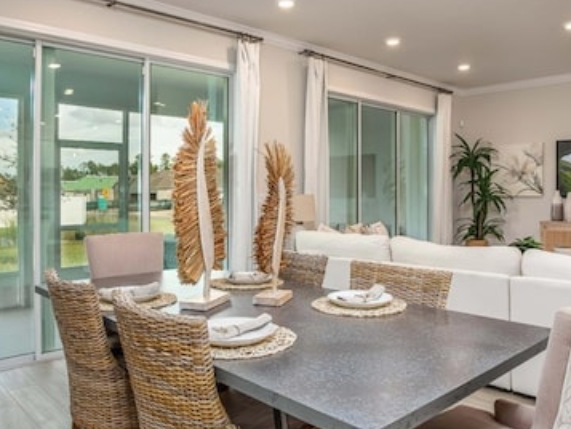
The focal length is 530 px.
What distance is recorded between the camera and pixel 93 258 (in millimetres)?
2839

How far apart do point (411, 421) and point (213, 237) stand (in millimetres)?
1119

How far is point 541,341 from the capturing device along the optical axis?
5.17 ft

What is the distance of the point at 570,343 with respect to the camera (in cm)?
105

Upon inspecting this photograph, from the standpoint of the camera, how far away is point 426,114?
702 centimetres

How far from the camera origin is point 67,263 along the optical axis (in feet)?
13.1

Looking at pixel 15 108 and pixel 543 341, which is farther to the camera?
pixel 15 108

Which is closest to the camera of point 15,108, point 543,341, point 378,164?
point 543,341

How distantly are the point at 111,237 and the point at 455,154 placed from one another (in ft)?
18.9

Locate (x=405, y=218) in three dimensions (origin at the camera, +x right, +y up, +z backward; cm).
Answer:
(161, -5, -696)

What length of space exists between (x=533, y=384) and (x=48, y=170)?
3519mm

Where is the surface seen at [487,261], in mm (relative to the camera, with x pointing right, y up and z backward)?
(1222, -285, -3135)

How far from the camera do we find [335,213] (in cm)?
593

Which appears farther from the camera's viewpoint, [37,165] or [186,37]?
[186,37]

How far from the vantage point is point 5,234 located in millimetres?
3746

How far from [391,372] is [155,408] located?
0.65 meters

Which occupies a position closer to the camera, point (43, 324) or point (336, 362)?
point (336, 362)

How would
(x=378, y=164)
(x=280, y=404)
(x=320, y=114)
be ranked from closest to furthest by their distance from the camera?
(x=280, y=404) → (x=320, y=114) → (x=378, y=164)

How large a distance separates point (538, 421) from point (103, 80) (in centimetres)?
389

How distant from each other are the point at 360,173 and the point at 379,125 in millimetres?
744

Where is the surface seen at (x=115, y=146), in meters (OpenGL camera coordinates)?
(-1.33, 0.54, -4.18)

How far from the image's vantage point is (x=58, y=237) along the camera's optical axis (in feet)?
12.9

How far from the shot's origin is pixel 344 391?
1189 millimetres
